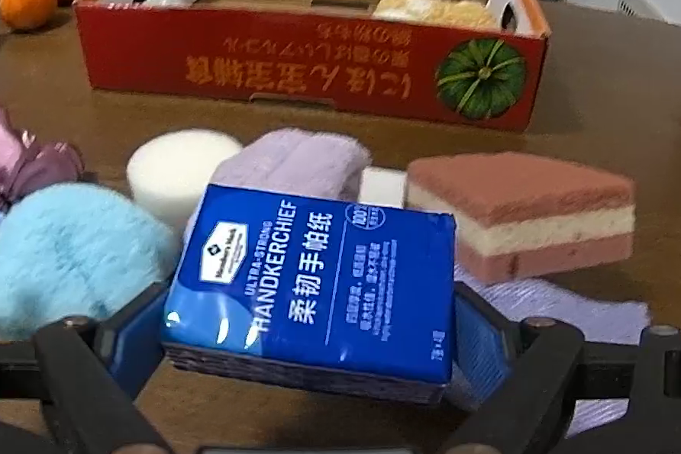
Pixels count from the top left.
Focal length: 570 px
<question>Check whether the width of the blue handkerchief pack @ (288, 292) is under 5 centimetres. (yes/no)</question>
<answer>No</answer>
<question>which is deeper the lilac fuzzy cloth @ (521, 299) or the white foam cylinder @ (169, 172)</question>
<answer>The white foam cylinder</answer>
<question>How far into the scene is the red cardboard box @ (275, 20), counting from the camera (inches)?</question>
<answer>13.9 inches</answer>
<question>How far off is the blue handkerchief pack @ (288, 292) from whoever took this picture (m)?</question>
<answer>0.127 metres</answer>
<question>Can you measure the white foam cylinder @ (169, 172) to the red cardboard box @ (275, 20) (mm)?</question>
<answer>134 millimetres</answer>
